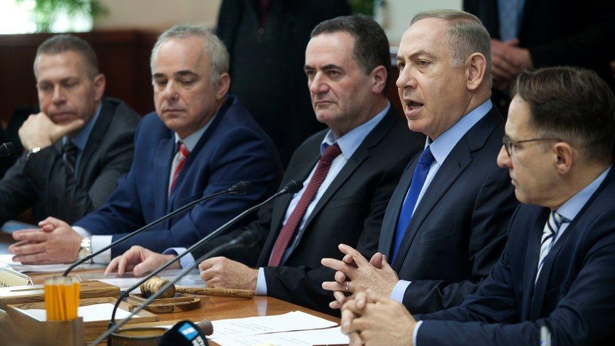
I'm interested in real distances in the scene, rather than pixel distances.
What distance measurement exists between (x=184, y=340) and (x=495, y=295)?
103cm

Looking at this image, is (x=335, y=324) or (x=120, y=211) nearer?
(x=335, y=324)

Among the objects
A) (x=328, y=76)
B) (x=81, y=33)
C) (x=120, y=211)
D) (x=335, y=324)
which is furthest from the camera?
(x=81, y=33)

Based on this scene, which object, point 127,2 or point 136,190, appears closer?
point 136,190

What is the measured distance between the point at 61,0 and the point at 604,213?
13.1 meters

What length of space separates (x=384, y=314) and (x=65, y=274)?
1709mm

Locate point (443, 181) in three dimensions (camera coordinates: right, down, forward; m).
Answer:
(0.40, 0.02, 5.31)

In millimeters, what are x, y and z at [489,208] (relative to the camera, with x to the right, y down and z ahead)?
(495, 96, 4969)

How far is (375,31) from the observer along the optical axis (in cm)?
685

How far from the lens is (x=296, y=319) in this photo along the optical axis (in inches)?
192

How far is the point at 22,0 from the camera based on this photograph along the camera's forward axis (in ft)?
53.6

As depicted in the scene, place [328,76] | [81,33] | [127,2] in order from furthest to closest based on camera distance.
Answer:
[127,2] → [81,33] → [328,76]

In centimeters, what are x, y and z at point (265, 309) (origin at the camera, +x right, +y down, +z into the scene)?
(-12, 39, 519)

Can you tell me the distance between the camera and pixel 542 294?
4.12 meters

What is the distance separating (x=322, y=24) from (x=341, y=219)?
960 mm

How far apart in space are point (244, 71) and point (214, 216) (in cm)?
238

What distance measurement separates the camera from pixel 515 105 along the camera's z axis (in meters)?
4.31

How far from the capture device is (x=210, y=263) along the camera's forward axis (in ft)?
19.0

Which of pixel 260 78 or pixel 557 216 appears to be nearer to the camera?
pixel 557 216

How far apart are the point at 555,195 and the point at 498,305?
42cm

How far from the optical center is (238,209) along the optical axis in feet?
23.7

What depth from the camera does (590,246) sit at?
3.94 m

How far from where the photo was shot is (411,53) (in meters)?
5.61
